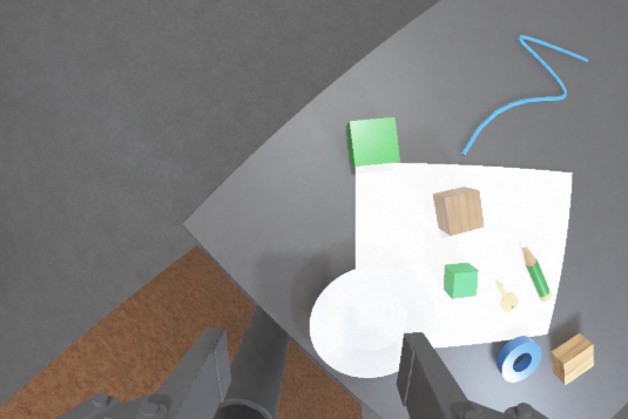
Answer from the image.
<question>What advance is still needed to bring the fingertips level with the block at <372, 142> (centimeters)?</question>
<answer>About 21.0 centimeters, forward only.</answer>
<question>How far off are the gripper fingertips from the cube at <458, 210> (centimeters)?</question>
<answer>About 25.6 centimeters from the cube at <458, 210>.</answer>
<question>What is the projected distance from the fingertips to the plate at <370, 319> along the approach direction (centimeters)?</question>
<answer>That'd be 25.1 centimeters.</answer>
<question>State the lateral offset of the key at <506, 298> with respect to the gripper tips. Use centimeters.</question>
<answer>About 23.8 centimeters to the right.</answer>
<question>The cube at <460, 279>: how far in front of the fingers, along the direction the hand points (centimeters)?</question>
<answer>About 22.3 centimeters along the axis.</answer>
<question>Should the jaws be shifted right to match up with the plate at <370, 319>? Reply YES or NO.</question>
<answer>YES</answer>
